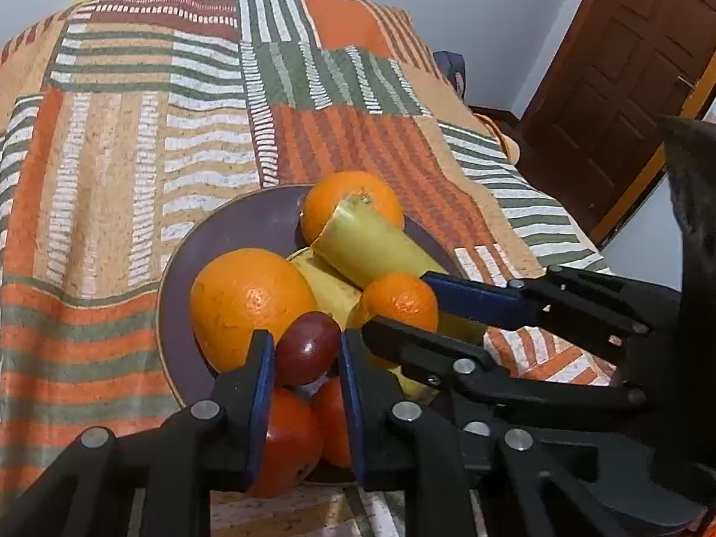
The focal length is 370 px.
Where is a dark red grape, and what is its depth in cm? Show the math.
Pixel: (308, 348)
Edge pixels: (307, 312), (307, 383)
Size in the image = 383 - 312 = 71 px
True size ≈ 2.4 cm
Depth = focal length · true size / size in the image = 370 · 2.4 / 71 = 12.5 cm
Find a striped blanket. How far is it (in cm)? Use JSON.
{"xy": [2, 246], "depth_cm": 15.6}
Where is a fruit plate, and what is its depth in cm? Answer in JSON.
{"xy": [261, 219], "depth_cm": 23.9}
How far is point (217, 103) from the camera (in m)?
0.315
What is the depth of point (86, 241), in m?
0.213
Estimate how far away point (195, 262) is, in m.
0.207
